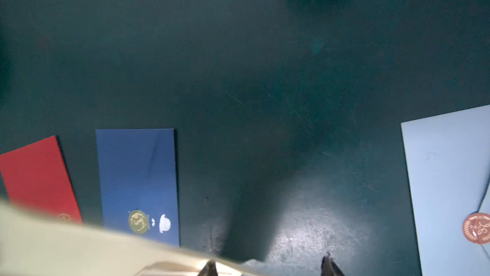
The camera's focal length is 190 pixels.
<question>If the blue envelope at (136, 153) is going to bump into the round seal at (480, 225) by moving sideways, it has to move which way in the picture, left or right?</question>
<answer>Right</answer>
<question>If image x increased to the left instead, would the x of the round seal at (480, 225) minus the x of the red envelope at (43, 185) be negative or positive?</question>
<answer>Negative</answer>
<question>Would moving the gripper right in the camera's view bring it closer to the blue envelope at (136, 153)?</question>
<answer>No</answer>
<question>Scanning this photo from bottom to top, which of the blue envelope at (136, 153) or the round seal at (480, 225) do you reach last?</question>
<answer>The blue envelope</answer>
